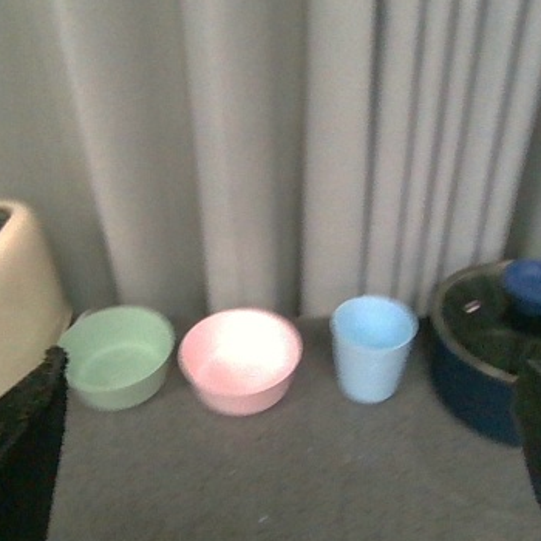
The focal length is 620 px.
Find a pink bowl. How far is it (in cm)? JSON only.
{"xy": [241, 354], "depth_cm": 63.4}
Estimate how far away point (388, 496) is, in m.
0.505
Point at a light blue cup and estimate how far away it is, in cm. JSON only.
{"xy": [376, 328], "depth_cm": 59.8}
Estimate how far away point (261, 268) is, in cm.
66.8
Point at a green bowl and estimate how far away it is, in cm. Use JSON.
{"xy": [118, 348], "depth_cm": 65.3}
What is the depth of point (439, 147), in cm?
56.6
